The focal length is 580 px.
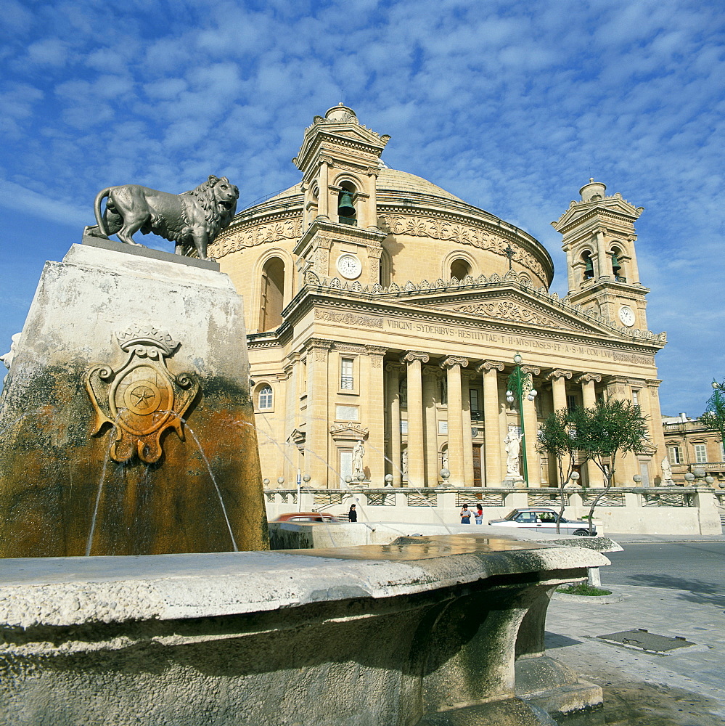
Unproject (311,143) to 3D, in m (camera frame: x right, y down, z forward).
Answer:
(-3.21, -13.87, 36.72)

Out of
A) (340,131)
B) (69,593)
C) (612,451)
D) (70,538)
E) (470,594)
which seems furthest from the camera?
(340,131)

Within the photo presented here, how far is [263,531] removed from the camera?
15.7 feet

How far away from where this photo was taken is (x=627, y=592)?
1065cm

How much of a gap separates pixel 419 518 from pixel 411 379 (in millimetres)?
9562

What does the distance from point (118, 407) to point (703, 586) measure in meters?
11.7

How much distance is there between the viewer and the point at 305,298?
3088 cm

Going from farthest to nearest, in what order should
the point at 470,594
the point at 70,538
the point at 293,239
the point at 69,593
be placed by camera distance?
the point at 293,239, the point at 70,538, the point at 470,594, the point at 69,593

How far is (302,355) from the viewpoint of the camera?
3247cm

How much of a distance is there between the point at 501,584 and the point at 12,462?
3.37 metres

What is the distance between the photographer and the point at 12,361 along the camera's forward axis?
172 inches

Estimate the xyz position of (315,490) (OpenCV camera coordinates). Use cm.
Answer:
(-221, 597, 2722)

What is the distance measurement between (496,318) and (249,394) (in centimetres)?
3231

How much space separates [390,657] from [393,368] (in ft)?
106

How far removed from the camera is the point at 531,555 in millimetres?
3209

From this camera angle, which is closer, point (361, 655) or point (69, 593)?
point (69, 593)

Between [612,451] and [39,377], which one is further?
[612,451]

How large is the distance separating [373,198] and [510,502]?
786 inches

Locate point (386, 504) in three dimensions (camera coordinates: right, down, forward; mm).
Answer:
(1088, 6447, 26406)

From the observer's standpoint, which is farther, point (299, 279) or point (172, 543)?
point (299, 279)

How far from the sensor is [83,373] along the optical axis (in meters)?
4.48

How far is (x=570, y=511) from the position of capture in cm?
2881

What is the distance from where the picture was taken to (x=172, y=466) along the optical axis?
455 centimetres
